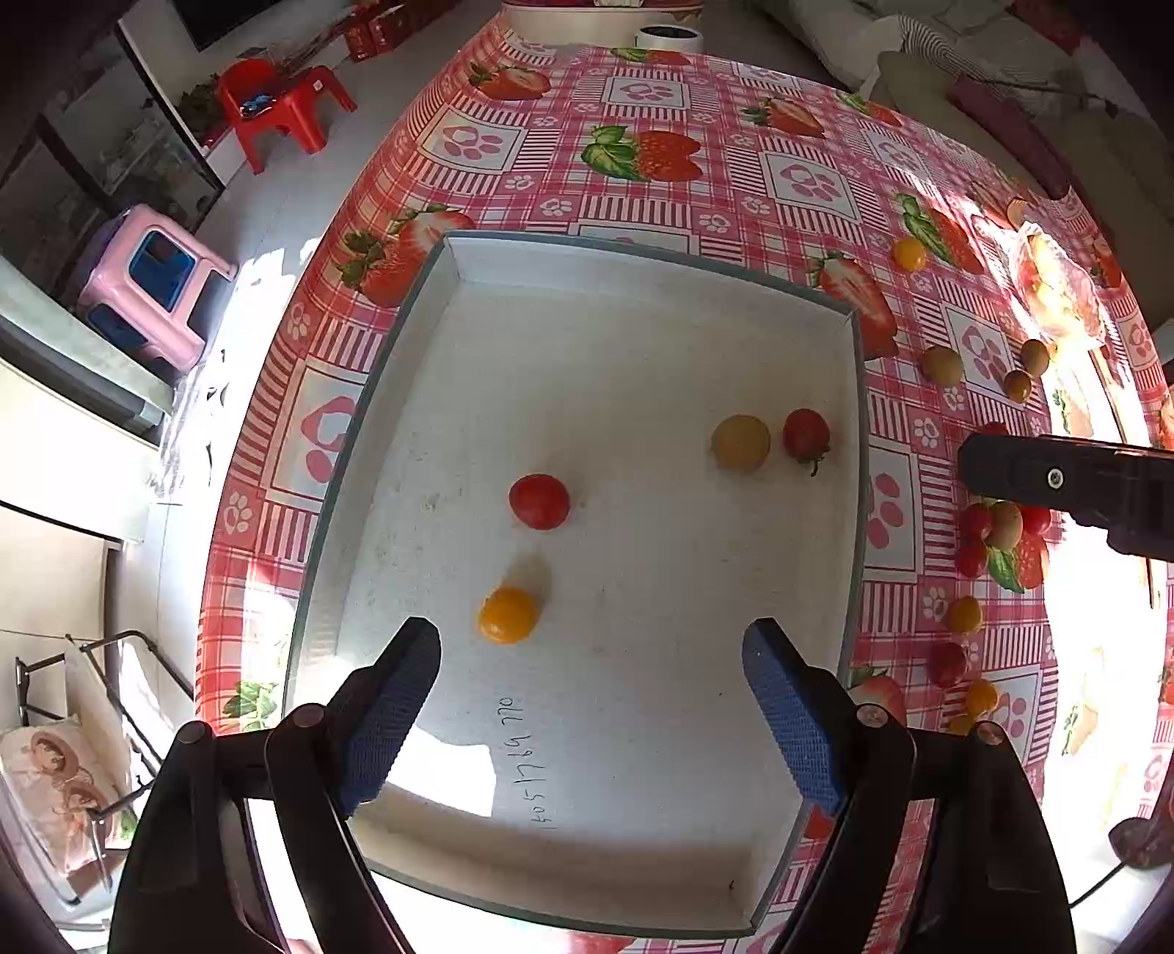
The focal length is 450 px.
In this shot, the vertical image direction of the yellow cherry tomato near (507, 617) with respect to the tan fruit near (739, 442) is down.
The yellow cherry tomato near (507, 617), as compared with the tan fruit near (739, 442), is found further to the left in the image.
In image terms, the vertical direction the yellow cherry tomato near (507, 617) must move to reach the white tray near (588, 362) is up.
